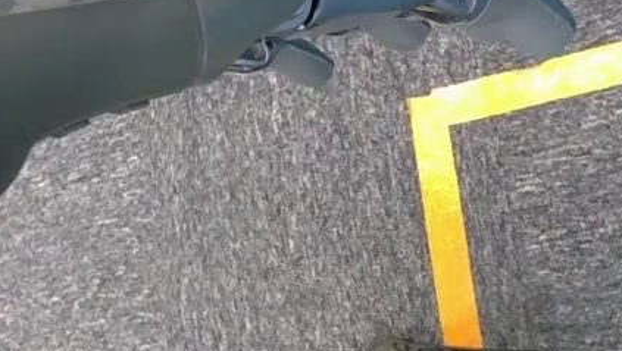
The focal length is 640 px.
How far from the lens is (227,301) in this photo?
66.4cm

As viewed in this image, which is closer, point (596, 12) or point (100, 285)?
point (596, 12)

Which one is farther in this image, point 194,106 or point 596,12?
point 194,106

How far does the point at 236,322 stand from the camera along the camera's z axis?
65.6cm

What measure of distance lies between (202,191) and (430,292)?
271 millimetres

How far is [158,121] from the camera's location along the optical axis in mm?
735

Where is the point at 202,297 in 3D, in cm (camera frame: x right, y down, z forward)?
(-11.0, 12.8, 68.0)

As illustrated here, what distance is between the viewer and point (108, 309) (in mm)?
739

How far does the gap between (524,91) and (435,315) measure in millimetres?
213

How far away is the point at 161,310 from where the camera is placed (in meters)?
0.704

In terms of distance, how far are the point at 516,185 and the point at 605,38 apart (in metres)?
0.145

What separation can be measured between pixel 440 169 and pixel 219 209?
242 millimetres

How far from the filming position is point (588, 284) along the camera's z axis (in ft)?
1.618

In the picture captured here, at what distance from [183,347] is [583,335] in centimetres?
40.7

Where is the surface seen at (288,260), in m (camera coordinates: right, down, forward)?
(-0.020, 0.085, 0.635)

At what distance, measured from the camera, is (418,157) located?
580 mm

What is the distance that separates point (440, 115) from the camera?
0.573 m

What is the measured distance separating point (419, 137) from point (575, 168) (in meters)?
0.144

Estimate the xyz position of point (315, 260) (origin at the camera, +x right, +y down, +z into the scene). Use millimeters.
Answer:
(6, 83, 620)

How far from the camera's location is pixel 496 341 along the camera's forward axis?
1.725 feet
